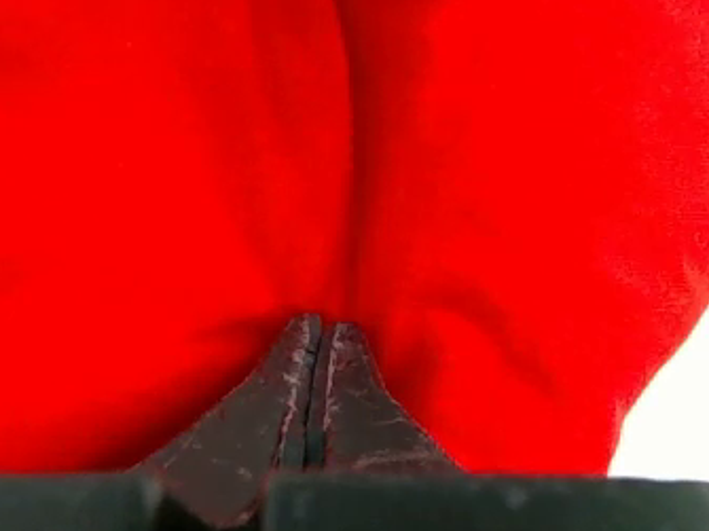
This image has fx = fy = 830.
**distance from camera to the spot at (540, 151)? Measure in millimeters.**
148 mm

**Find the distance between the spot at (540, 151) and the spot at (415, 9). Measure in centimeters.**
3.5 cm

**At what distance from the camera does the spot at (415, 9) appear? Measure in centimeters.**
15.2 cm

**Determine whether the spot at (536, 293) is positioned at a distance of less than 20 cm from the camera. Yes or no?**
yes

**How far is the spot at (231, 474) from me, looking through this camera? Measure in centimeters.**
8.0 cm

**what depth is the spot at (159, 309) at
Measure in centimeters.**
13.4 cm

